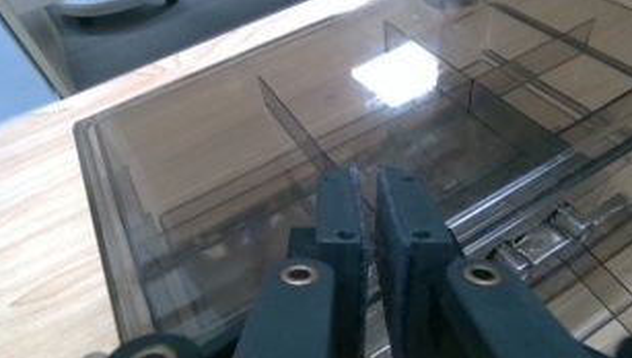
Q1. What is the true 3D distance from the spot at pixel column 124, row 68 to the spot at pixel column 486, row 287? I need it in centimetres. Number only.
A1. 152.4

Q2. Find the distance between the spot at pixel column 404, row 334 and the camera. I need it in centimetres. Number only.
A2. 8.2

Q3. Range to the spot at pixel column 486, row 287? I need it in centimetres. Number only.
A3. 6.7

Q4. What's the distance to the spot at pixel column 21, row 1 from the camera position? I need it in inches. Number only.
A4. 42.5

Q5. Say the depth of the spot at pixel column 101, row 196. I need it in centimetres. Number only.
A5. 15.2

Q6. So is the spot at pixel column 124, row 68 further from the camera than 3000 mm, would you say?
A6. No

